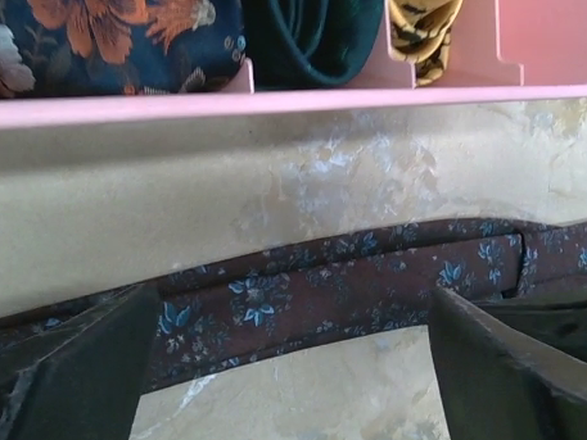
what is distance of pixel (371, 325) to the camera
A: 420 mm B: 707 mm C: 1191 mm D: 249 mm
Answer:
D
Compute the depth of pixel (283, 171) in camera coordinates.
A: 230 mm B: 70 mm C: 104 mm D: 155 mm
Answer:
A
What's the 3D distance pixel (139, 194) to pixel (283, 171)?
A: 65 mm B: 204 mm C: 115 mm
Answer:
A
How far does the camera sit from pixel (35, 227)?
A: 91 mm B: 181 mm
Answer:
B
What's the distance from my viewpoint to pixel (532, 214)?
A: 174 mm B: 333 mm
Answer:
B
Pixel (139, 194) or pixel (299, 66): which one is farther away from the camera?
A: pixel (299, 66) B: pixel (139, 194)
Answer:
B
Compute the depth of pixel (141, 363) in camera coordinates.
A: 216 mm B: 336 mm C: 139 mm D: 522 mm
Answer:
C
